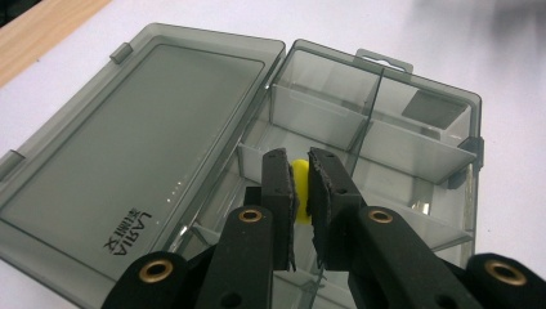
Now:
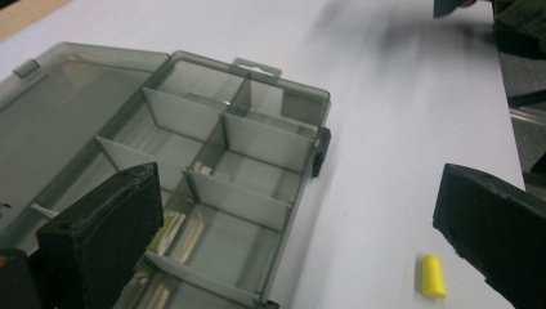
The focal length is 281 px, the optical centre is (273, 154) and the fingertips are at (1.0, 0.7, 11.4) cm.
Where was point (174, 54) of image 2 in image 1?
[294, 43]
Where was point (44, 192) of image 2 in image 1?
[192, 204]
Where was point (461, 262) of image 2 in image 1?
out of view
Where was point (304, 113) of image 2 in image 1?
[433, 115]
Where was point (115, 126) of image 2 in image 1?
[246, 129]
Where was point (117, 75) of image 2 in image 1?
[218, 62]
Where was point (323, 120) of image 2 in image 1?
[477, 129]
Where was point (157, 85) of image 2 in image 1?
[278, 80]
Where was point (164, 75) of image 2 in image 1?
[282, 67]
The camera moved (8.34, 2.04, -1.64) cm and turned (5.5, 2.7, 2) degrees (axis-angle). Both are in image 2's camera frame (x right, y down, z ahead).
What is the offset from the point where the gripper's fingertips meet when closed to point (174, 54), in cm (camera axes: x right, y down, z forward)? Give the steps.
In image 1: (294, 43)
Lens distortion: small
Without the rotation = (294, 43) rotated by (-5.5, -2.7, -2) degrees = (277, 73)
Shift in x = 277 - 174 = 103 px
Pixels from centre = 277 - 273 = 4 px
Depth = (focal length * move right - pixels from centre * move ahead) / shift = (281 * 8.34 - 4 * (-1.64)) / 103 = (2343.54 - (-6.56)) / 103 = 2350.1 / 103 = 22.8 cm
Right of the camera = (x - centre x) * depth / focal length = (174 - 273) * 22.8 / 281 = -8.0 cm
Down from the camera = (y - centre y) * depth / focal length = (54 - 154) * 22.8 / 281 = -8.1 cm
Offset = (right, down, depth) - fingertips = (-8.0, -8.1, 22.8) - (1.0, 0.7, 11.4) = (-9.0, -8.8, 11.4) cm
Is that point where the fingertips would close? no
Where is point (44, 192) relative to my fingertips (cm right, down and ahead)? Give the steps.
In image 1: (192, 204)
Lens distortion: small
Without the rotation = (192, 204) rotated by (-5.5, -2.7, -2) degrees = (178, 237)
Shift in x = 178 - 44 = 134 px
Pixels from centre = 178 - 273 = -95 px
Depth = (focal length * move right - pixels from centre * move ahead) / shift = (281 * 8.34 - (-95) * (-1.64)) / 134 = (2343.54 - 155.8) / 134 = 2187.74 / 134 = 16.3 cm
Right of the camera: about -13.5 cm
Down from the camera: about 2.2 cm
Offset = (right, down, depth) - fingertips = (-13.5, 2.2, 16.3) - (1.0, 0.7, 11.4) = (-14.5, 1.5, 4.9) cm
Is that point where the fingertips would close? no
